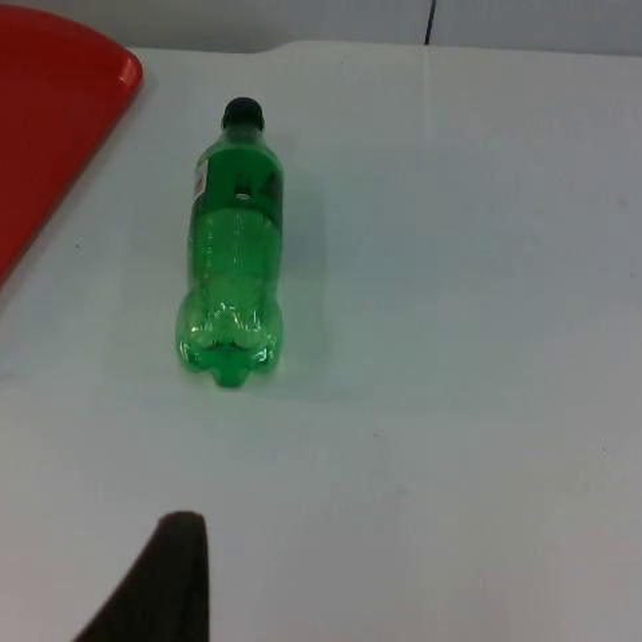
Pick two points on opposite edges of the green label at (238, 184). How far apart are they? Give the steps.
True span: about 5.5 cm
Opposite edges: (195, 180), (280, 189)
Span in the image = sqrt((280 - 195)^2 + (189 - 180)^2) = 85 px
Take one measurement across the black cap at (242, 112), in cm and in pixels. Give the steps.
True span: about 2.6 cm
Opposite edges: (225, 112), (261, 114)
Span in the image = sqrt((261 - 225)^2 + (114 - 112)^2) = 36 px
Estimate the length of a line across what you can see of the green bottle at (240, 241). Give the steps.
True span: about 5.6 cm
Opposite edges: (188, 241), (280, 242)
Span in the image = sqrt((280 - 188)^2 + (242 - 241)^2) = 92 px
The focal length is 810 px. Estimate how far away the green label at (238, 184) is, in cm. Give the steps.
Distance from the camera = focal length * true span / span in the image = 810 * 5.5 / 85 = 52.4 cm
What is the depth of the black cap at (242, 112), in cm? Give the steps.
Distance from the camera = focal length * true span / span in the image = 810 * 2.6 / 36 = 58.5 cm
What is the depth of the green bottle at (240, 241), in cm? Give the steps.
Distance from the camera = focal length * true span / span in the image = 810 * 5.6 / 92 = 49.3 cm
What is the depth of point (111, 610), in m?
0.087
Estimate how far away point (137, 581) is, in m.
0.093
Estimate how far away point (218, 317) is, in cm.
45.0
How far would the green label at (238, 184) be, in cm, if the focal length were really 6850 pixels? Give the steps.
Distance from the camera = focal length * true span / span in the image = 6850 * 5.5 / 85 = 443.2 cm
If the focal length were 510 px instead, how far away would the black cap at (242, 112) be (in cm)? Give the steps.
Distance from the camera = focal length * true span / span in the image = 510 * 2.6 / 36 = 36.8 cm
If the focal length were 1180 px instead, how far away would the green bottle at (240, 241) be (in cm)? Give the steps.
Distance from the camera = focal length * true span / span in the image = 1180 * 5.6 / 92 = 71.8 cm
